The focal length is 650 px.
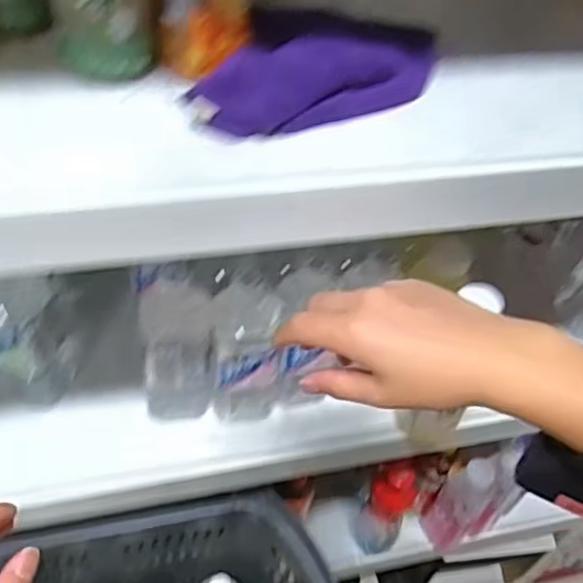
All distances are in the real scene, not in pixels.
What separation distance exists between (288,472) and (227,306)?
27.3cm

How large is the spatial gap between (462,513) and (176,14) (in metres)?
0.791

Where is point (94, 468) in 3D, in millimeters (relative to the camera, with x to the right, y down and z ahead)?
(-225, 201, 737)

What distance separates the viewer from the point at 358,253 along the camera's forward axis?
60.0cm

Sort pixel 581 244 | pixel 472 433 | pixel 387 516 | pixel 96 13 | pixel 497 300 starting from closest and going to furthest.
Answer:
pixel 96 13
pixel 497 300
pixel 472 433
pixel 581 244
pixel 387 516

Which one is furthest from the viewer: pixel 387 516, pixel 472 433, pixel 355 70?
pixel 387 516

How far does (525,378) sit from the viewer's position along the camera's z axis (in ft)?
1.128

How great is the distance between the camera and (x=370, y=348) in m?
0.366

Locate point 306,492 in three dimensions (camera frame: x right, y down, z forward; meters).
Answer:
(0.020, 0.277, 0.894)

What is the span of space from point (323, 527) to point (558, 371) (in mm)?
872

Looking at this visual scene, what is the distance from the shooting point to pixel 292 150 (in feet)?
2.191

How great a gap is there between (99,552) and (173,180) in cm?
48.3

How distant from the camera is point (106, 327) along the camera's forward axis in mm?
761

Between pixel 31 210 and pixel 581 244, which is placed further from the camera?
pixel 581 244

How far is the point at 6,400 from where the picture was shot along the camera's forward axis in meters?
0.690

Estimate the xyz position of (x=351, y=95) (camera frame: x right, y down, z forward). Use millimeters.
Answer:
(42, -137, 453)

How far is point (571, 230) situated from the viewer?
2.694 feet

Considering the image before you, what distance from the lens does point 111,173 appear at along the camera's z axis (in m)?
0.742

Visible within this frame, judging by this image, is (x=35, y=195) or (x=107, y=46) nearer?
(x=107, y=46)

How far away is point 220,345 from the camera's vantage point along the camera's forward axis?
0.603 m

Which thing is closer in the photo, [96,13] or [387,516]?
[96,13]

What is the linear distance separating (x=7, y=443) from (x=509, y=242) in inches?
26.67

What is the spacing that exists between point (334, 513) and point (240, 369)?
23.95 inches
